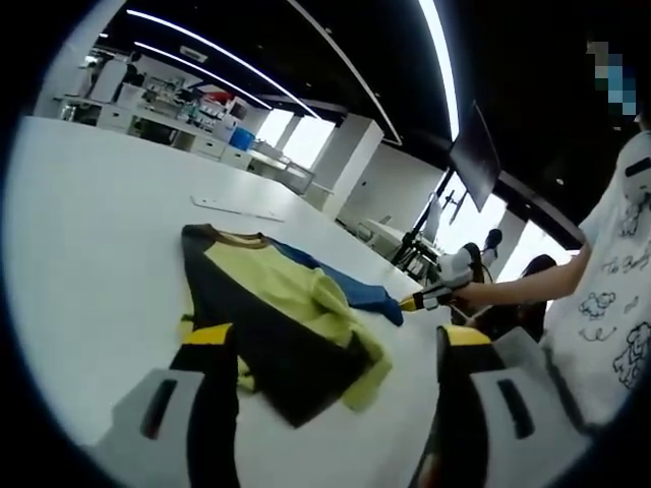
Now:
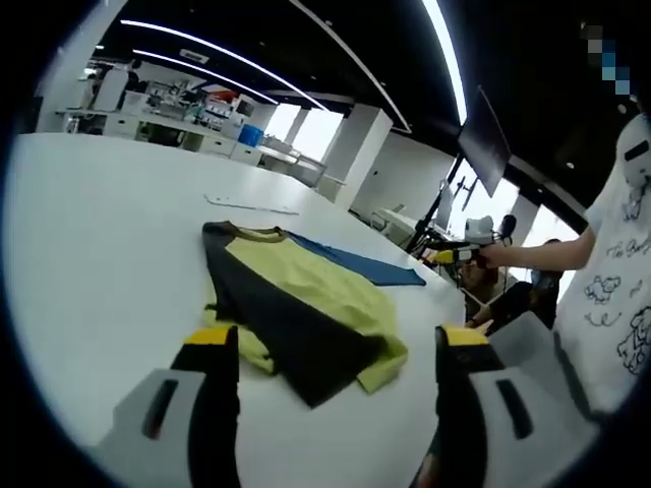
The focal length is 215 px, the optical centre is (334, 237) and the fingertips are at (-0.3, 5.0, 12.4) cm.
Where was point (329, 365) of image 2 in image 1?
[312, 383]
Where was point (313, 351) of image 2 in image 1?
[295, 367]
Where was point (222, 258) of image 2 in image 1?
[200, 264]
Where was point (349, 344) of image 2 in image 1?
[333, 359]
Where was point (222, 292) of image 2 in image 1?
[199, 301]
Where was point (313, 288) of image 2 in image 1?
[294, 299]
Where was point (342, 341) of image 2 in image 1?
[325, 356]
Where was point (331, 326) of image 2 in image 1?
[313, 340]
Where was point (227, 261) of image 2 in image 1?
[206, 267]
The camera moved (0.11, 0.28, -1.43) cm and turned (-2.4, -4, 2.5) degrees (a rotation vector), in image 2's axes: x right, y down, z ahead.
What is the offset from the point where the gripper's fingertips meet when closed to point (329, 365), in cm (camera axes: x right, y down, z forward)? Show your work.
Match in image 1: (312, 383)
Lens distortion: too large to triangulate
Estimated depth ~ 19.7 cm
Right of the camera ~ -0.6 cm
Down from the camera ~ 13.5 cm
From the fingertips = (right, down, depth) - fingertips = (-0.6, 13.5, 19.7) - (-0.3, 5.0, 12.4) = (-0.3, 8.5, 7.3) cm
If I closed now, would that point be between the fingertips? no
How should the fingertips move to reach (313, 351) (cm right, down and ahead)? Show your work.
Match in image 1: (295, 367)
Lens distortion: too large to triangulate
Estimated depth ~ 20.3 cm
Right of the camera ~ -2.2 cm
Down from the camera ~ 12.0 cm
From the fingertips = (right, down, depth) - fingertips = (-2.2, 12.0, 20.3) - (-0.3, 5.0, 12.4) = (-1.9, 7.0, 7.9) cm
If I closed now, would that point be between the fingertips? no
